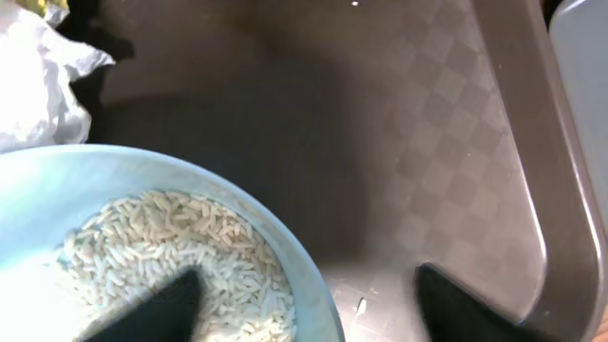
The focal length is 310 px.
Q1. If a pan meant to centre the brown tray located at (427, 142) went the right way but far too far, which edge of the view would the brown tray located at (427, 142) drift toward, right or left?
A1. left

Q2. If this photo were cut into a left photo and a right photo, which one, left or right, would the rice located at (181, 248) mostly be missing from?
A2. right

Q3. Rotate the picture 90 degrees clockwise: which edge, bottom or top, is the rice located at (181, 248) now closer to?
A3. top

